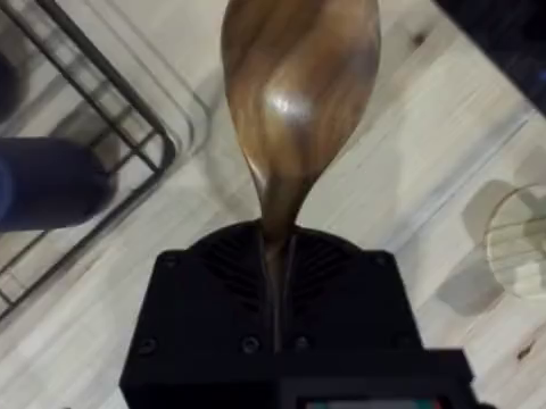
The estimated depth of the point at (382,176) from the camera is 350 mm.
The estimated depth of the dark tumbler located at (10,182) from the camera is 230 mm.
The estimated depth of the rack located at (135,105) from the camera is 255 mm.
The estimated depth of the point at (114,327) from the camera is 366 mm.
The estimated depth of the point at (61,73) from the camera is 334 mm.
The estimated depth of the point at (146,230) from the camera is 356 mm.
